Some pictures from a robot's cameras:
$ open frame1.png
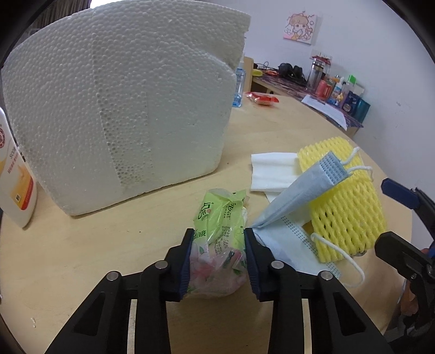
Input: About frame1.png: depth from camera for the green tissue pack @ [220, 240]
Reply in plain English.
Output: Around 9.6 centimeters.
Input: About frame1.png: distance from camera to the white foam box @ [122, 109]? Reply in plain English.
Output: Roughly 7.9 centimeters.
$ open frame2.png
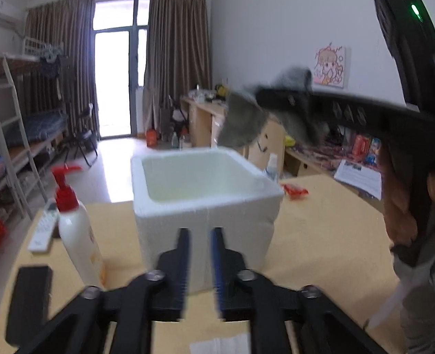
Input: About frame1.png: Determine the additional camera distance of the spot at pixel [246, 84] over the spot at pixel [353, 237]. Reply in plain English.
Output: The spot at pixel [246, 84] is 64.3 centimeters farther back.
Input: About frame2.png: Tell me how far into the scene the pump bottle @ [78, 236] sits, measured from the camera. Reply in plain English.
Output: Roughly 20.1 centimeters from the viewpoint.
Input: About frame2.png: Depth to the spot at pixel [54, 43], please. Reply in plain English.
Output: 212.1 centimeters, roughly.
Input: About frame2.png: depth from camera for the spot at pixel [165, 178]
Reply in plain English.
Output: Roughly 35.0 centimeters.
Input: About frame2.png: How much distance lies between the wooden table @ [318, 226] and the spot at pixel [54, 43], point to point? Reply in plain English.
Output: 400.7 centimeters or so.
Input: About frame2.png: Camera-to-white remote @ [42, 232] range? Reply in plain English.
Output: Somewhere near 31.3 centimeters.
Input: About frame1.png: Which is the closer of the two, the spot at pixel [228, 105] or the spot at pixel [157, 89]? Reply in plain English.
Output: That would be the spot at pixel [157, 89].
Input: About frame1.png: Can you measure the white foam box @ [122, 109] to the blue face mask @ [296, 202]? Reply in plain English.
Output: About 12.7 centimeters, straight-line.
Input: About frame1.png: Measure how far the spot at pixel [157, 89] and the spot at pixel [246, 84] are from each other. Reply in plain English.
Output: About 83.2 centimeters.
